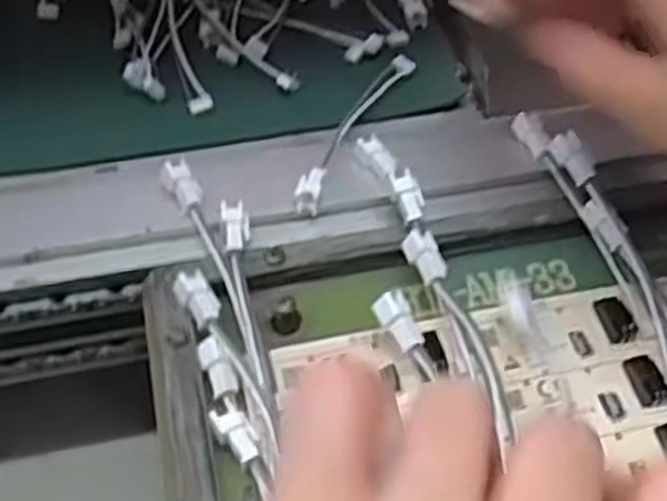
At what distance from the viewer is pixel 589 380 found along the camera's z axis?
0.925 feet

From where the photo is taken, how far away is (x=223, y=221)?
0.301 metres

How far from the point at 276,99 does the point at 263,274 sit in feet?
0.311

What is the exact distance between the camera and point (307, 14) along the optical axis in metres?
0.388

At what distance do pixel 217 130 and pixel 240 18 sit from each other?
0.225 feet

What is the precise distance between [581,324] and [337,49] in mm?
162

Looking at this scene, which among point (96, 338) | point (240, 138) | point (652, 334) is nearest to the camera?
point (652, 334)

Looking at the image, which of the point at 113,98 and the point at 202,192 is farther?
the point at 113,98

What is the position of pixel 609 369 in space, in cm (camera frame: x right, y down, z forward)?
(9.0, 3.9, 28.4)

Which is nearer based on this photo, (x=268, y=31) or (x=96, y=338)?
(x=96, y=338)

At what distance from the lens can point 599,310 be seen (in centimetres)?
30.0

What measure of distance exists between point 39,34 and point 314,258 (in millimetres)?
173

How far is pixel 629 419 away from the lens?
273mm

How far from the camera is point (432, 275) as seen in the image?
0.947 ft

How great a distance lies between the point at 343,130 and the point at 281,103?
0.109 ft

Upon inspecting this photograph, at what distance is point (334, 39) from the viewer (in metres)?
0.381

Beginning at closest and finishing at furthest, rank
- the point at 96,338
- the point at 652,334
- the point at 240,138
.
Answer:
the point at 652,334 < the point at 96,338 < the point at 240,138

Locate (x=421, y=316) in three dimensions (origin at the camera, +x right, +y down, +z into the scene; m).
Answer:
(0.030, 0.023, 0.301)

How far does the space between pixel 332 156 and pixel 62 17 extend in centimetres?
15.1

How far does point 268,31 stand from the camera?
1.240 ft

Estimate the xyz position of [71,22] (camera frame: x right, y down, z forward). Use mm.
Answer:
(-115, -100, 390)

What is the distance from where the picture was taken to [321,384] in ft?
0.524

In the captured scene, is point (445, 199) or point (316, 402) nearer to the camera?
point (316, 402)
